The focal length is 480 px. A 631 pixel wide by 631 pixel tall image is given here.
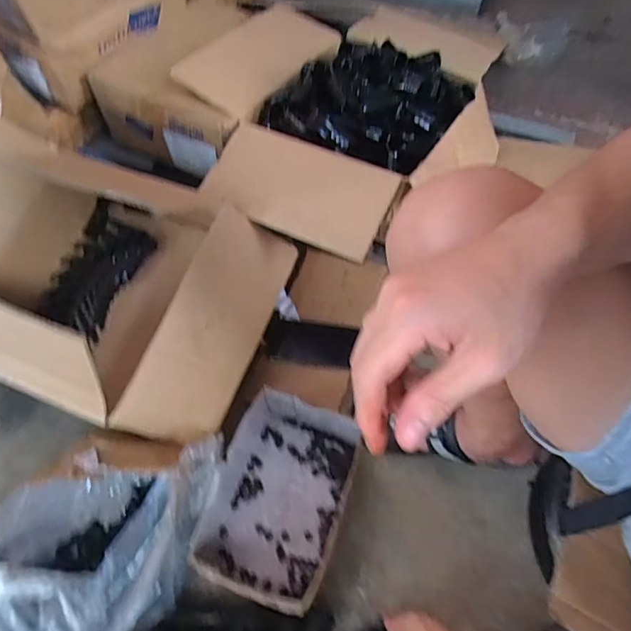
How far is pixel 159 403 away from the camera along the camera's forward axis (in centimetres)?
63.0

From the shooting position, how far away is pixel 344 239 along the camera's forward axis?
2.092ft

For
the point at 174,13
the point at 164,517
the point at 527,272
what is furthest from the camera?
the point at 174,13

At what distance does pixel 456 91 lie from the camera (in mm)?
731

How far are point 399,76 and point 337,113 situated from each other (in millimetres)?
147

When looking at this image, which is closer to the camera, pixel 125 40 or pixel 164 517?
pixel 164 517

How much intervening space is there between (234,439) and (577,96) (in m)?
1.026

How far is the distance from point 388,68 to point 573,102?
1.868 feet

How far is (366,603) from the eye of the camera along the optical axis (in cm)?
63.0

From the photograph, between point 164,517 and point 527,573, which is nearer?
point 164,517

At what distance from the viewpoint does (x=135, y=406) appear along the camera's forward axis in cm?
61.3

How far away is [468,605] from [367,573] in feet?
0.398

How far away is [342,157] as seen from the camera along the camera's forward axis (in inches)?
26.23

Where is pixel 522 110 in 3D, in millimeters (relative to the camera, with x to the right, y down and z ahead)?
(470, -468, 1017)

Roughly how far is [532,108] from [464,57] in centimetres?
19.3

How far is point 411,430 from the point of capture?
0.262 meters

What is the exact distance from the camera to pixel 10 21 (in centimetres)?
71.0

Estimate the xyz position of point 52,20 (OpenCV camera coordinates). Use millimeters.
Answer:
(-403, -458, 697)

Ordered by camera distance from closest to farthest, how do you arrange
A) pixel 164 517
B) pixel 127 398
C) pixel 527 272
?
pixel 527 272 < pixel 164 517 < pixel 127 398

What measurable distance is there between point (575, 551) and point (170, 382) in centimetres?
49.6

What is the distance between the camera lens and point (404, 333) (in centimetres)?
25.5

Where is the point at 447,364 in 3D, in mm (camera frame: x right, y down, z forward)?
(71, 23, 261)

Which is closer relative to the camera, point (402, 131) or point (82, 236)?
point (402, 131)
